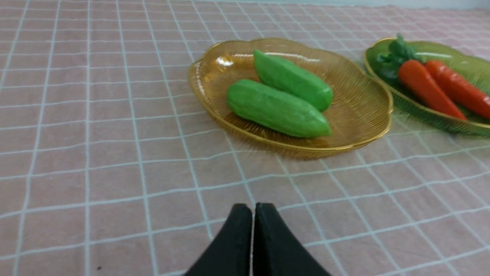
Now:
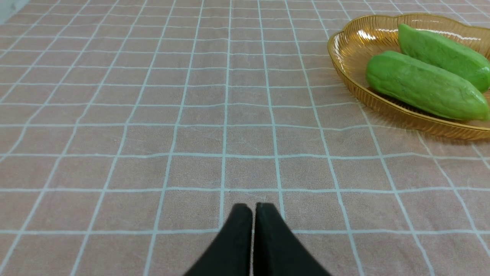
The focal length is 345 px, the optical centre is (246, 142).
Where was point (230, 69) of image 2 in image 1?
[91, 101]
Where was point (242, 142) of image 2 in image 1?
[108, 186]
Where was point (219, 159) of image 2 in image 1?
[82, 209]
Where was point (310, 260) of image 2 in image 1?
on the gripper
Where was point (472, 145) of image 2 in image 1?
[320, 159]
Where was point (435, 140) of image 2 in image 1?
[290, 158]
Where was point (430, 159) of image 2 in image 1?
[286, 178]
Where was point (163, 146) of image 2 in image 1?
[14, 203]
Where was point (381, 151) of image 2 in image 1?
[245, 176]
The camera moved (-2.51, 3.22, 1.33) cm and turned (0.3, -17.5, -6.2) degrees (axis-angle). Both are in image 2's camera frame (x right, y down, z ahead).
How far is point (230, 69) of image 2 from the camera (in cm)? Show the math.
Same point in image 1: (91, 101)
Lens distortion: small
Without the rotation = (91, 101) rotated by (-0.3, 17.5, 6.2) degrees = (210, 96)
Shift in y = 96 - 69 = 27 px
Pixels from centre = 96 - 142 = -46 px
Depth = (focal length * move down - pixels from centre * move ahead) / shift = (345 * 3.22 - (-46) * 1.33) / 27 = (1110.9 - (-61.18)) / 27 = 1172.08 / 27 = 43.4 cm
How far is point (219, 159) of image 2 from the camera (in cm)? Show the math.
Same point in image 1: (82, 209)
Lens distortion: small
Without the rotation = (82, 209) rotated by (-0.3, 17.5, 6.2) degrees = (192, 194)
Shift in y = 194 - 159 = 35 px
Pixels from centre = 194 - 142 = 52 px
Depth = (focal length * move down - pixels from centre * move ahead) / shift = (345 * 3.22 - 52 * 1.33) / 35 = (1110.9 - 69.16) / 35 = 1041.74 / 35 = 29.8 cm
